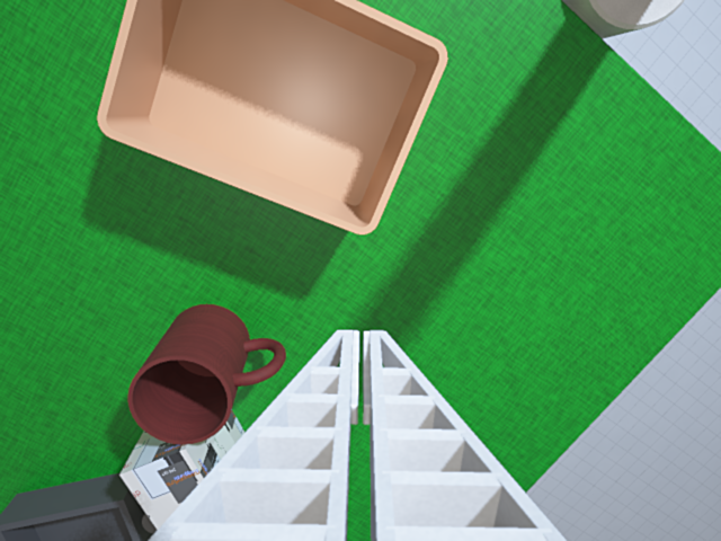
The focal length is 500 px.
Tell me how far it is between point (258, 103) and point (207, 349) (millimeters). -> 191
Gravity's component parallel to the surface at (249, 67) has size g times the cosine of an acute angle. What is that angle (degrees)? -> 90
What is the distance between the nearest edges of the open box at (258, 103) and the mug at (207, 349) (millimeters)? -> 117
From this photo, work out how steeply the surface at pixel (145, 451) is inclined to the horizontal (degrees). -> 90
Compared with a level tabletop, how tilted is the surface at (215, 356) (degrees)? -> 90
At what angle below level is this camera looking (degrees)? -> 72
